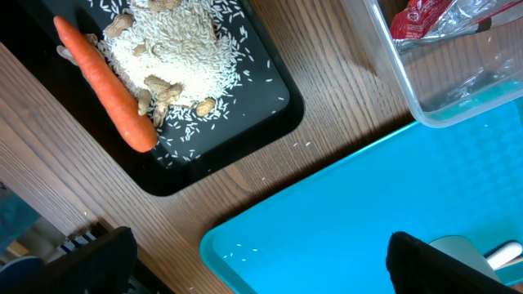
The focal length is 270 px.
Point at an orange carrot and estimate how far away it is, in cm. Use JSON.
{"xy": [107, 86], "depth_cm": 24.4}
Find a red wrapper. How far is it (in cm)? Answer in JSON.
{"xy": [421, 16], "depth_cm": 19.6}
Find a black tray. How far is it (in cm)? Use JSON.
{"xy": [270, 97], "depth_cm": 26.9}
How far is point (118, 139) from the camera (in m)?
0.27
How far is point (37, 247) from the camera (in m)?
1.29
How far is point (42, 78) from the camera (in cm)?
22.8
